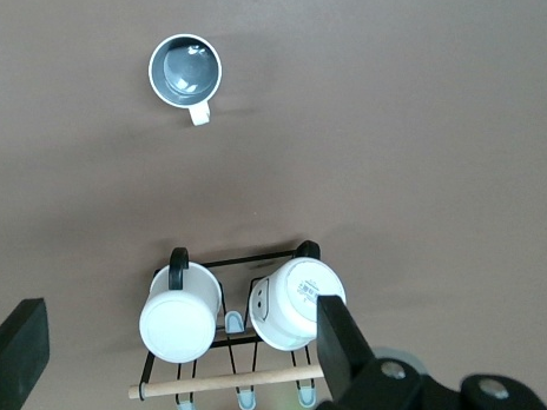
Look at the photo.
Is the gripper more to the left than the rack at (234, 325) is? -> yes
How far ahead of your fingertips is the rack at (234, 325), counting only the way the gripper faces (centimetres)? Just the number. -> 34.5
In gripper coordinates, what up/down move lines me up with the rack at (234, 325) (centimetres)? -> 20.0 down
